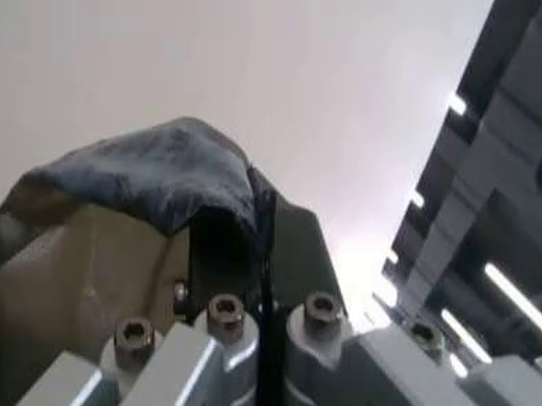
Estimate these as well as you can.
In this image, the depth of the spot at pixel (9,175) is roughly 0.443 m.
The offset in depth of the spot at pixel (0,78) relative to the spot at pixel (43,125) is -0.066 m.
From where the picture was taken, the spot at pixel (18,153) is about 0.439 m away.
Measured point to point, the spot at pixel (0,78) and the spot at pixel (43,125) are 0.071 m apart.
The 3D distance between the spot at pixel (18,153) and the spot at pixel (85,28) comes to 0.122 m.
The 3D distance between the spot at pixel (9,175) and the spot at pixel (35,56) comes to 0.109 m.
